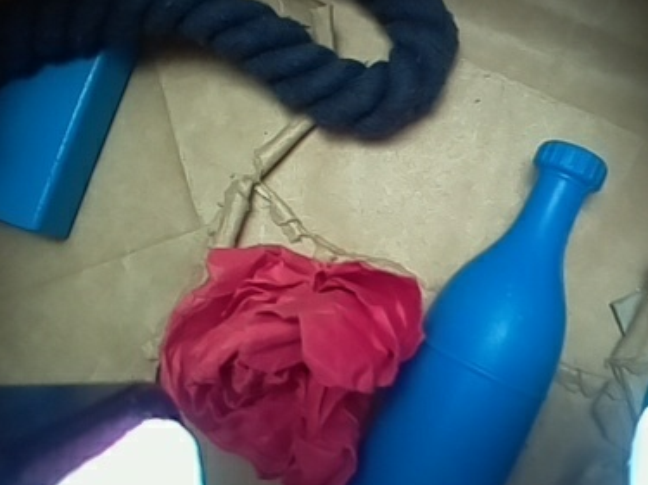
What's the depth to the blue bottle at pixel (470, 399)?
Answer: 11.8 centimeters
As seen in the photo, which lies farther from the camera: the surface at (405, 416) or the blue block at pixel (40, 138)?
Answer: the blue block at pixel (40, 138)
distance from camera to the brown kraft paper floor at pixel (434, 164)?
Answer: 15.4 centimeters
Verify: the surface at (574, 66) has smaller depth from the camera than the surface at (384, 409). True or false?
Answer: false
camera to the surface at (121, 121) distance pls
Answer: 17.1 centimeters
